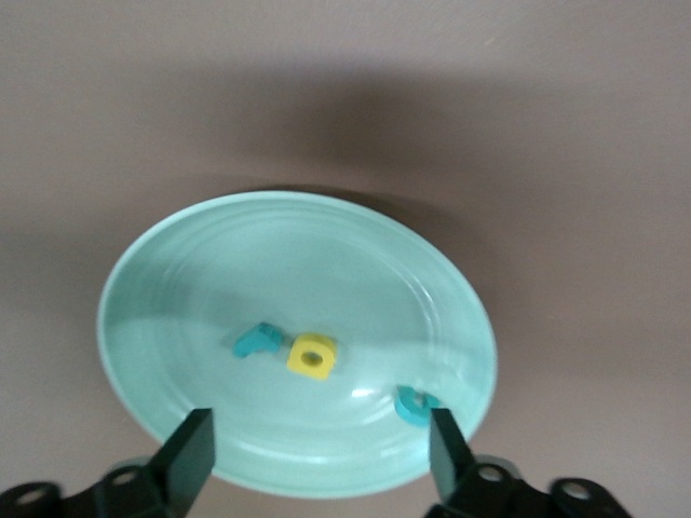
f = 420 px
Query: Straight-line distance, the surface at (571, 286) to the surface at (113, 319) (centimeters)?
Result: Roughly 22.6cm in a straight line.
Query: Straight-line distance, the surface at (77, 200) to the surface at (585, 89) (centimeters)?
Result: Roughly 22.9cm in a straight line.
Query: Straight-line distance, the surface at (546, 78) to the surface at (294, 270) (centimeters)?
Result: Roughly 13.6cm in a straight line.
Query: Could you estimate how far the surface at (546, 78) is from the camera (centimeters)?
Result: Maybe 16.3cm.
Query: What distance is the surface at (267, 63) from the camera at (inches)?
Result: It's 6.5in away.
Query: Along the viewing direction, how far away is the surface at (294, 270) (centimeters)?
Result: Close to 20.6cm.
